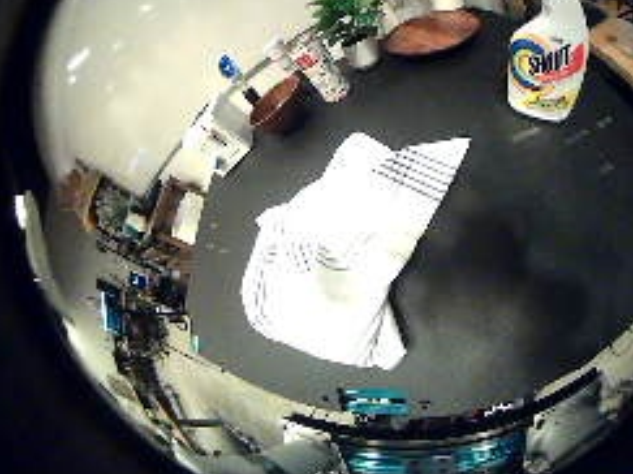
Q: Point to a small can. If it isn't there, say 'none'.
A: <321, 69>
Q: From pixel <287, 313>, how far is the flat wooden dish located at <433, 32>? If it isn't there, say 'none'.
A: ~0.656 m
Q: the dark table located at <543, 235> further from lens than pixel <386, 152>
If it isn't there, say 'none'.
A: No
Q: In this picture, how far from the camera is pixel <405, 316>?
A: ~0.225 m
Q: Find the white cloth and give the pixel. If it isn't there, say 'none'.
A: <350, 243>
